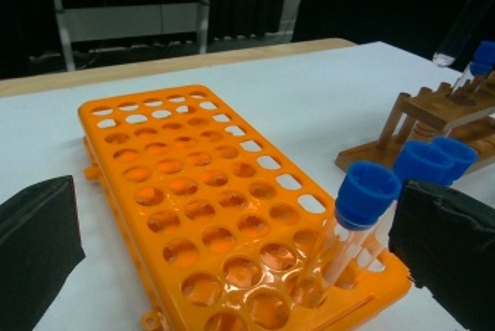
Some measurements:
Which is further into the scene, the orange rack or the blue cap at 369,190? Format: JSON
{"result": "orange rack"}
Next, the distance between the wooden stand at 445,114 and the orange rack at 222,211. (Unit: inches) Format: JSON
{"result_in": 7.0}
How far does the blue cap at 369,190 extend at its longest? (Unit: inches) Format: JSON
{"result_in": 0.9}
